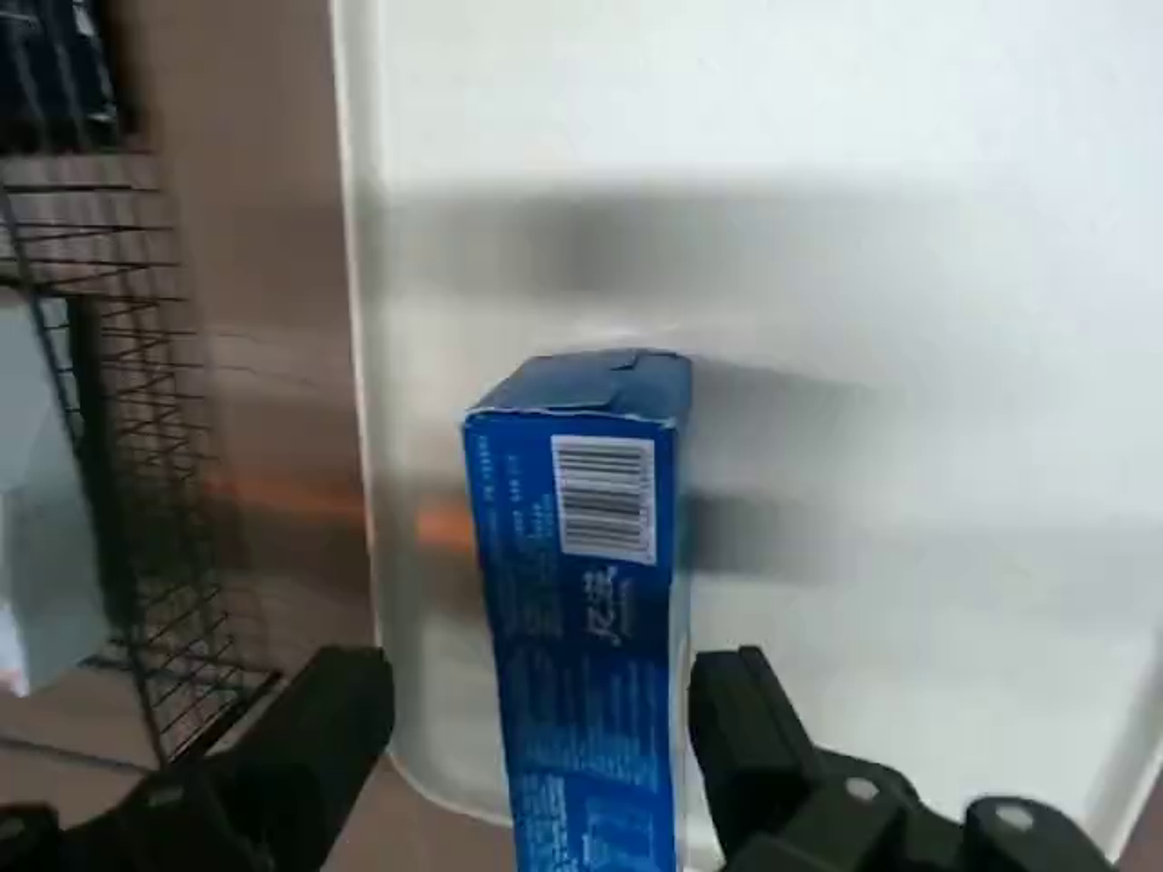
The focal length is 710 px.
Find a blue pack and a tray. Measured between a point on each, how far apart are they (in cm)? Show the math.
Blue pack: at (586, 576), depth ≈ 18.4 cm
Tray: at (871, 218), depth ≈ 18.9 cm
Gap across the image ≈ 12.3 cm
Depth gap = 18.9 - 18.4 = 0.5 cm
Straight-line distance = √(gap across the image² + depth gap²) = √(12.3² + 0.5²) = 12.3 cm
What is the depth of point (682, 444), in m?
0.178
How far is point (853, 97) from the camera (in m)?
0.180
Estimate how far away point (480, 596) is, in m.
0.267
